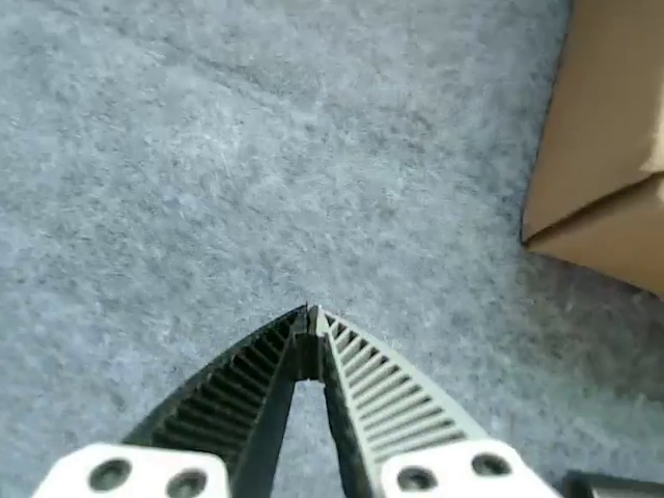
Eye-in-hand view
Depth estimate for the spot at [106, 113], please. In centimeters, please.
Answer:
17.0 centimeters
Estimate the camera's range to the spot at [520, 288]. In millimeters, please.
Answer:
162 millimeters
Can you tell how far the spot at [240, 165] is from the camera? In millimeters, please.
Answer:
167 millimeters
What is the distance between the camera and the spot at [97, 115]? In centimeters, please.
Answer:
16.9 centimeters
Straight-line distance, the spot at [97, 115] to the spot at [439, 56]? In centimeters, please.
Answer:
13.0 centimeters
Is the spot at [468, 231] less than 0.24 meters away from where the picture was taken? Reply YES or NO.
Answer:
YES
